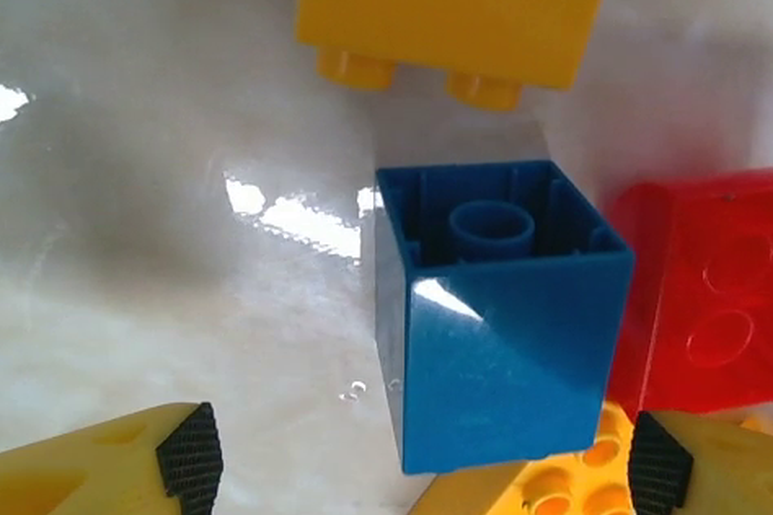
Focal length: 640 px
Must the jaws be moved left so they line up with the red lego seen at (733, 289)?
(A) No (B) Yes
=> A
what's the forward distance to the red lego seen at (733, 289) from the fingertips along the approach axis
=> 2.0 centimeters.
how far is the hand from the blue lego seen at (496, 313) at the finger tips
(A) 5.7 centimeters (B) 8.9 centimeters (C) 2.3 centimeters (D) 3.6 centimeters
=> C
